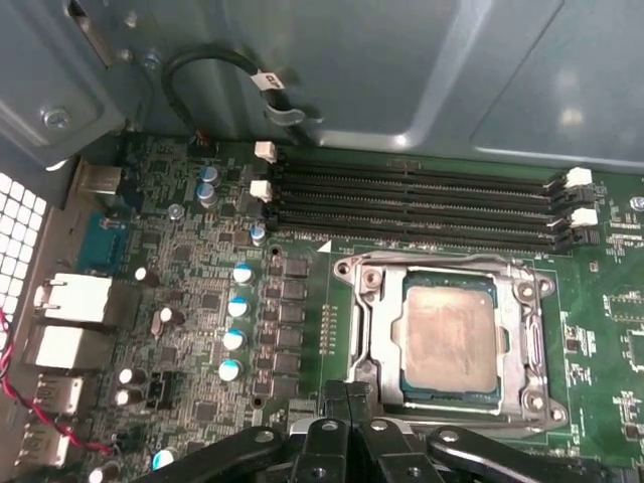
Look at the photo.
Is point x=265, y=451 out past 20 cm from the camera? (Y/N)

N.

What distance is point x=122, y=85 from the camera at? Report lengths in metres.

Roughly 0.145 m.

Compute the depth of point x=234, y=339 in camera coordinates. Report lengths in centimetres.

Roughly 16.5 cm.

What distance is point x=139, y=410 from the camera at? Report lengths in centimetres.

Roughly 16.4 cm.

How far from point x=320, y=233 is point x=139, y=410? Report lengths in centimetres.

Roughly 10.8 cm.

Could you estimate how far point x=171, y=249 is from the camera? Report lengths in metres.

Roughly 0.185 m.

